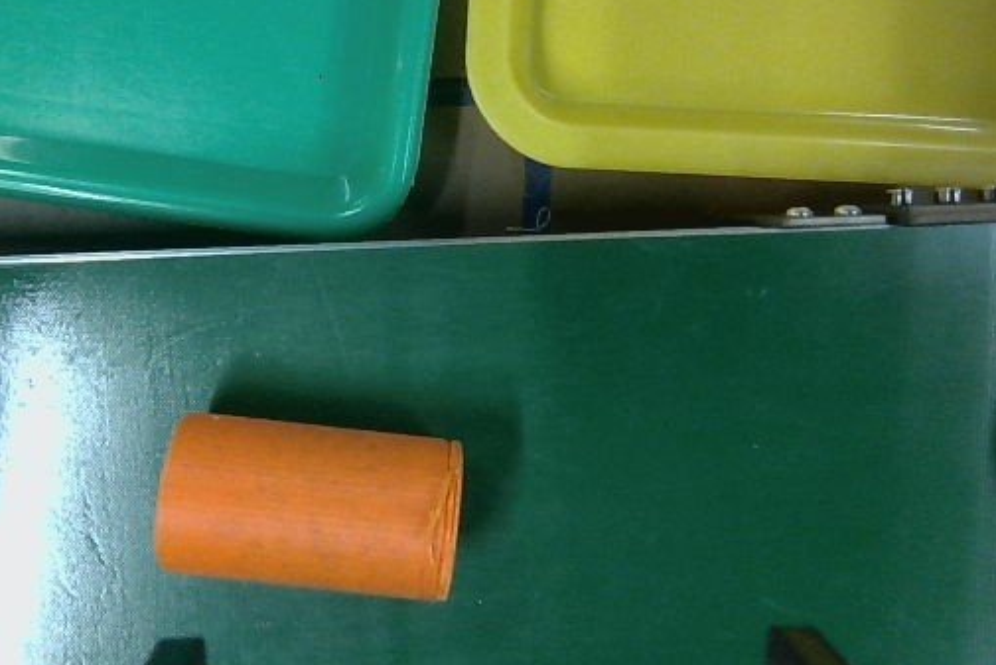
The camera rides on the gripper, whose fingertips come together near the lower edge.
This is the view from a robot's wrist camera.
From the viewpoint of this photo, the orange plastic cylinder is 25.1 cm away.
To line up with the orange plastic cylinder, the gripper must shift left.
